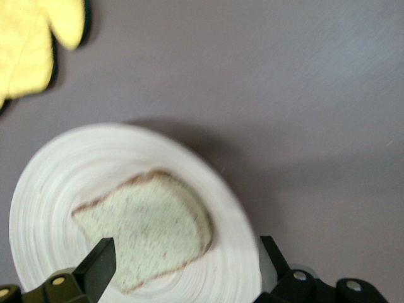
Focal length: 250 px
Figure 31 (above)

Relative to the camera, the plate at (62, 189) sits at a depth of 28.3 centimetres.
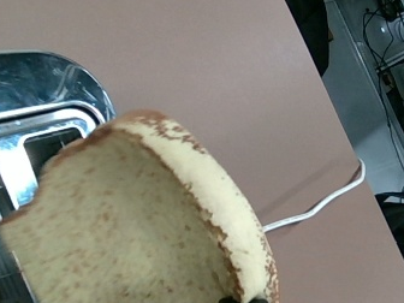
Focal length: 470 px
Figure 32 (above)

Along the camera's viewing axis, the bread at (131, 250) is 18.4 centimetres out.
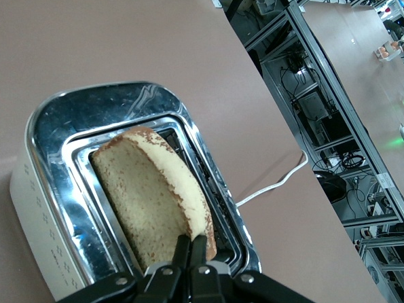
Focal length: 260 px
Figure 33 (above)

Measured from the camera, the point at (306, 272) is 58.1 centimetres away.
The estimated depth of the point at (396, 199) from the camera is 119.7 centimetres.
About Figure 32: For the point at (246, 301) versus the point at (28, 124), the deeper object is the point at (28, 124).
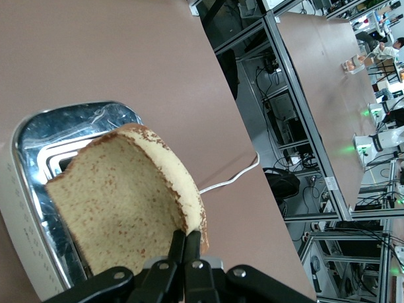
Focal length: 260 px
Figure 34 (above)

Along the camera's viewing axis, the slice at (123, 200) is 18.2 centimetres out.
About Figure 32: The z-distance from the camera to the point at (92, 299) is 19.3 centimetres.
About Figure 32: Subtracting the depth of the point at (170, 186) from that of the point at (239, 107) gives 48.0 centimetres.
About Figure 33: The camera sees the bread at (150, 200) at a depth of 17.0 centimetres.
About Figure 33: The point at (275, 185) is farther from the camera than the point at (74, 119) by 40.2 centimetres.
